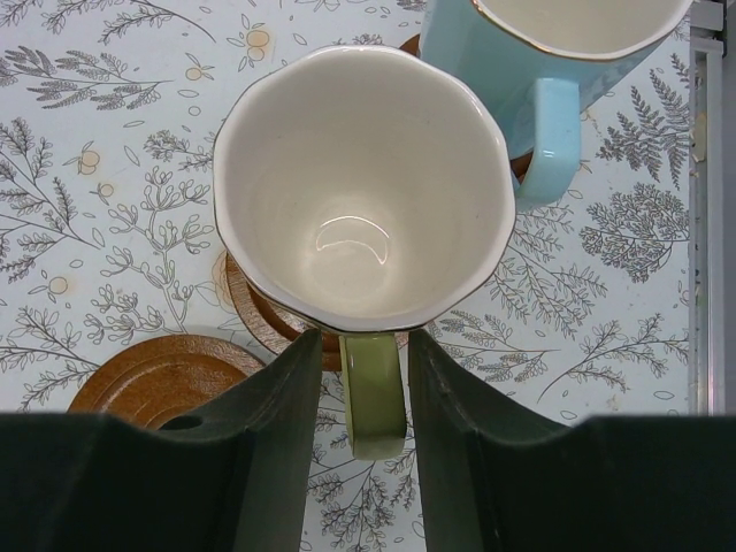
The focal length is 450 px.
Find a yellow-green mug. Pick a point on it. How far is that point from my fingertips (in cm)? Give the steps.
Where the fingertips would meet: pixel (364, 339), depth ≈ 14.9 cm
Yellow-green mug: pixel (362, 196), depth ≈ 16.6 cm
Forward = object depth - fingertip depth = 16.6 - 14.9 = 1.7 cm
Right of the fingertips ≈ -0.1 cm
Down from the fingertips ≈ -5.0 cm
Total distance = sqrt(forward^2 + right^2 + down^2) = sqrt(1.7^2 + (-0.1)^2 + (-5.0)^2) = 5.3 cm
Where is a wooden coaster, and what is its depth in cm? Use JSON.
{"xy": [255, 313], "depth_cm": 22.4}
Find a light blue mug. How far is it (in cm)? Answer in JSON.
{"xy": [506, 69], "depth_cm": 14.9}
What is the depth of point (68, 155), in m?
0.239
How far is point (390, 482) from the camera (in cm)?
22.5
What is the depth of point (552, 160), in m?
0.144
